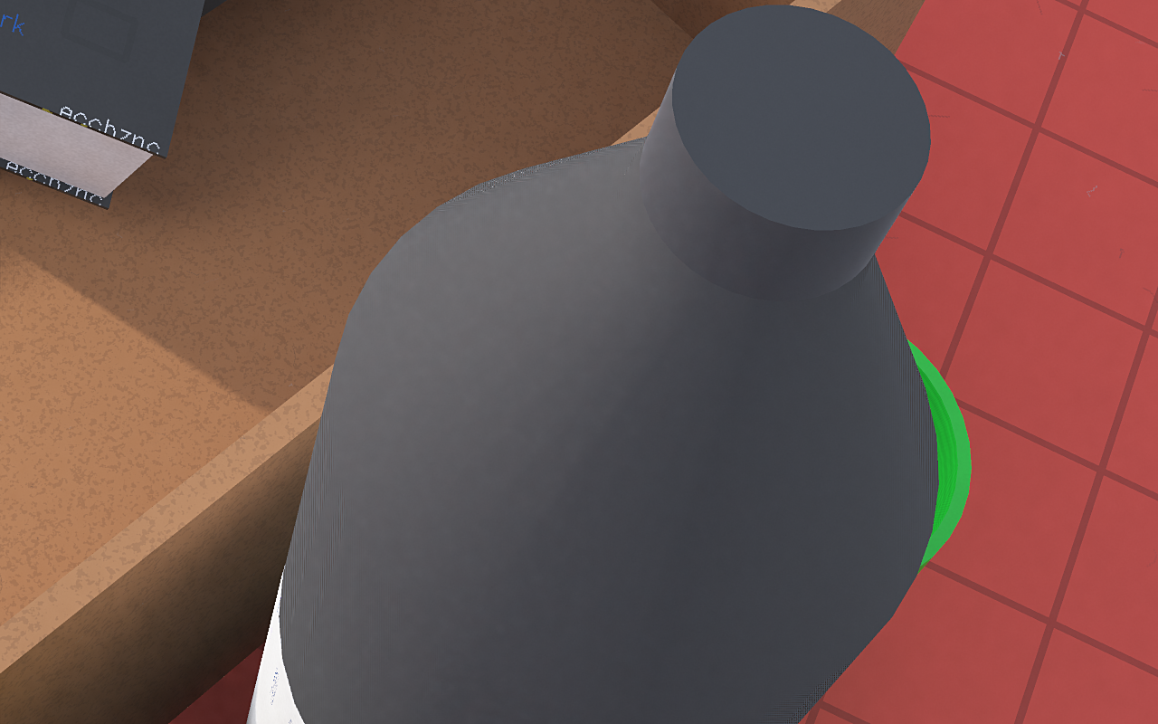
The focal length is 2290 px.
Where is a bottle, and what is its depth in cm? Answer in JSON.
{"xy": [630, 419], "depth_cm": 27.7}
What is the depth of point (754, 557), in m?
0.289
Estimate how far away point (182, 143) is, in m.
0.597
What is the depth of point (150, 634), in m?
0.459
